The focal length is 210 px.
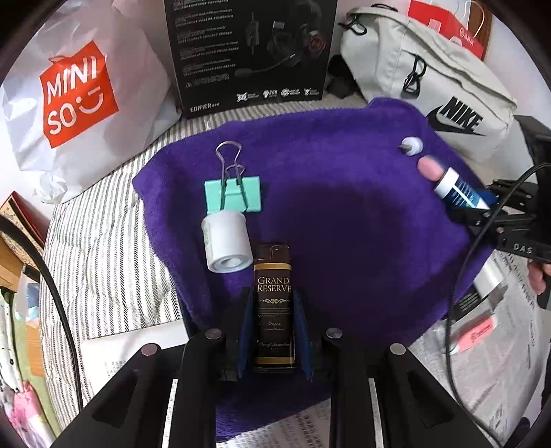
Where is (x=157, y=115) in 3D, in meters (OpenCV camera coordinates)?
(-0.140, -0.152, 0.199)

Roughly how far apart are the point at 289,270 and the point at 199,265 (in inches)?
2.14

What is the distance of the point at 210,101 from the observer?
0.230 metres

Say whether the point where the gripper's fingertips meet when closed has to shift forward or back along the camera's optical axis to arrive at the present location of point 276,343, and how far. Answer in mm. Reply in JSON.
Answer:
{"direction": "back", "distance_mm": 26}

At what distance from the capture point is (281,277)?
0.405 feet

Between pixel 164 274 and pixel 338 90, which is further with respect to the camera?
pixel 338 90

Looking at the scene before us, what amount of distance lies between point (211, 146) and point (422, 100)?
0.299 metres

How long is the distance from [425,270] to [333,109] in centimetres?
18.5

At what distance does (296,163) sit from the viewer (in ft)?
0.624

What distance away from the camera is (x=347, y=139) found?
210 mm

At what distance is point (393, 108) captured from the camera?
0.212m

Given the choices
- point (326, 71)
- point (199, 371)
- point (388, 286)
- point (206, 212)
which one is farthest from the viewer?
point (326, 71)

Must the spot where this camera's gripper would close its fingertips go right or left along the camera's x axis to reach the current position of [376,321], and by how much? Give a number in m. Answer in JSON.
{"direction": "right", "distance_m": 0.071}

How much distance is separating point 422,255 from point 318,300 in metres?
0.102

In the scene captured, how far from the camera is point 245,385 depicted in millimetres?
103

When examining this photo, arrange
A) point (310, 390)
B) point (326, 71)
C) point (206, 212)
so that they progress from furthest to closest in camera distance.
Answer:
point (326, 71) → point (206, 212) → point (310, 390)

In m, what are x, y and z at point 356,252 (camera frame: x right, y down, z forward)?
(0.063, 0.009, 0.148)

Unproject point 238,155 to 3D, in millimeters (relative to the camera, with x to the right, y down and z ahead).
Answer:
(-31, -76, 179)

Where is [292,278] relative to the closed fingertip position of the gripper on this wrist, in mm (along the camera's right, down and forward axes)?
(14, -9, 8)

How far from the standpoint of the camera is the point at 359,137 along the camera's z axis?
0.212 meters

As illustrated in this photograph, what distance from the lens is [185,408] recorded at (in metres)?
0.041

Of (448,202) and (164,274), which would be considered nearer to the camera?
(164,274)

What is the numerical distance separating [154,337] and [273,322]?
8.5 centimetres

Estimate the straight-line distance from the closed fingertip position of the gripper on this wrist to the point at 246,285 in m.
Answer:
0.018

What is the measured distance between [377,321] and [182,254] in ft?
0.433

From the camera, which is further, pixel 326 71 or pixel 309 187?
pixel 326 71

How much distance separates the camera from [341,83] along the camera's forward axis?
283mm
